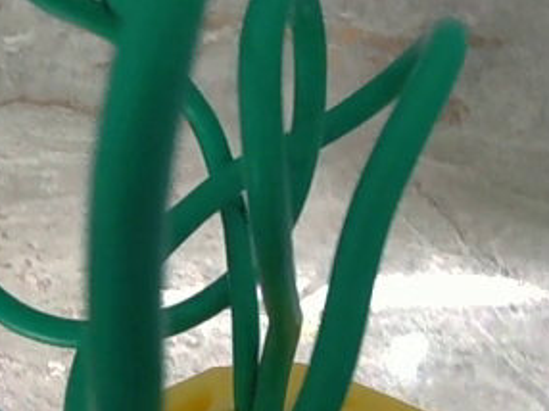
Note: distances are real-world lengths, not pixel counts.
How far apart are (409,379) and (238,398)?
0.055 meters

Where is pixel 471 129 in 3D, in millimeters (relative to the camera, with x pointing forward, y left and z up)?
(112, -29, 11)

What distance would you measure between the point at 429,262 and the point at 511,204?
16mm

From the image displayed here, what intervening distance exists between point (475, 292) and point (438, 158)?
0.023 meters

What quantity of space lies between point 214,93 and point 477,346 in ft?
0.195

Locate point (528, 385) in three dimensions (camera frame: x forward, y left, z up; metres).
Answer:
(0.125, -0.041, -0.029)

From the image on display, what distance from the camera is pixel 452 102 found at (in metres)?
0.112

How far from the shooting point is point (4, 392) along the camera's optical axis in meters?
0.163

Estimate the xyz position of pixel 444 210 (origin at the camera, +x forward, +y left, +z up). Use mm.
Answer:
(118, -26, -1)

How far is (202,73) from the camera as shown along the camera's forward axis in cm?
12.2

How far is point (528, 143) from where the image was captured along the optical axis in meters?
0.111

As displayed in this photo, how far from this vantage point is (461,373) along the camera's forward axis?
12.8 centimetres

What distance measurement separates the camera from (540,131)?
0.110 meters

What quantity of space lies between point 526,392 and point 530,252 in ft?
0.081

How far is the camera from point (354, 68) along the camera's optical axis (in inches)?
4.49

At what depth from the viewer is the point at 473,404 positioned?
0.426 ft

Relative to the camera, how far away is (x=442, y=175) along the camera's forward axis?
0.116 m
